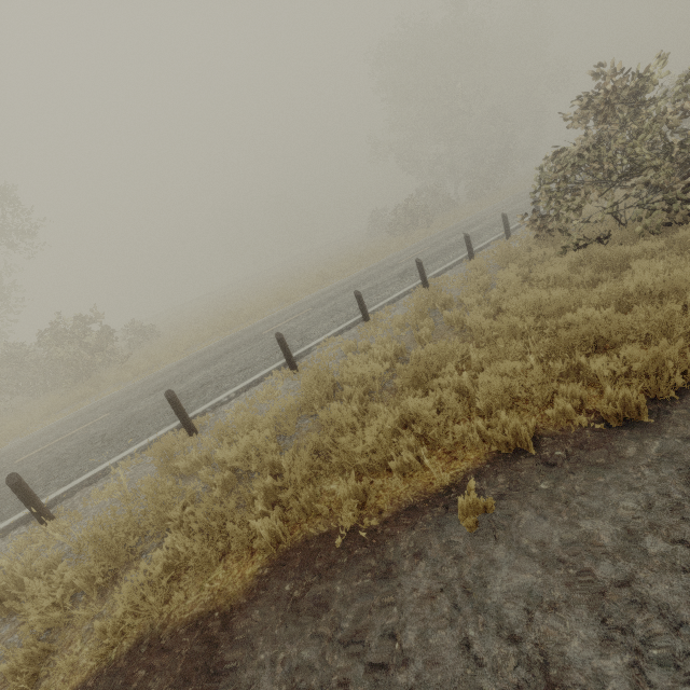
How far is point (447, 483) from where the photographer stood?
12.6 feet

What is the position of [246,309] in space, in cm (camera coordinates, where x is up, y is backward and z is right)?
(197, -1944, -556)

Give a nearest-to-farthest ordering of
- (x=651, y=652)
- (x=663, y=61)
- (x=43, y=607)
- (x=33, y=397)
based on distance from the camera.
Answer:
(x=651, y=652) < (x=43, y=607) < (x=663, y=61) < (x=33, y=397)

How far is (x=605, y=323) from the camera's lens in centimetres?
507

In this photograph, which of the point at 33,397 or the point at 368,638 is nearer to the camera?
the point at 368,638

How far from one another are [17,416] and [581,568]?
19796mm

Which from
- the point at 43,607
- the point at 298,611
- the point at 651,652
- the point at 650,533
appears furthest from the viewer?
the point at 43,607

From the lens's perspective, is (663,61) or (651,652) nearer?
(651,652)

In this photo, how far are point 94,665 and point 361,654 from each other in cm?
277

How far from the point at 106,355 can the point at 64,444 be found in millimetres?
10493

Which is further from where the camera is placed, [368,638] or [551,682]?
[368,638]

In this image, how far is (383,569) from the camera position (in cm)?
325

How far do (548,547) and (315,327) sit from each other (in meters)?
8.61

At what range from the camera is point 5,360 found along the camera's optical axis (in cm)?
1764

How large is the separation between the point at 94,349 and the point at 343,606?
18891 millimetres

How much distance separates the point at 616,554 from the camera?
8.92 ft

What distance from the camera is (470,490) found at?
11.6 feet

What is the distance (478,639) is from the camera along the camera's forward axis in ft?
8.35

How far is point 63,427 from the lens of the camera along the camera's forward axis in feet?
34.3

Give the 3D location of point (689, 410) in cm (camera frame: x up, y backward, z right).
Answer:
(-69, -365, 364)

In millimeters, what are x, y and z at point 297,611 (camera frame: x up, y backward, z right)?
(-2459, -3180, -442)

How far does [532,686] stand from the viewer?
87.9 inches

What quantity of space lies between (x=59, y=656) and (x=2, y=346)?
20.4 metres
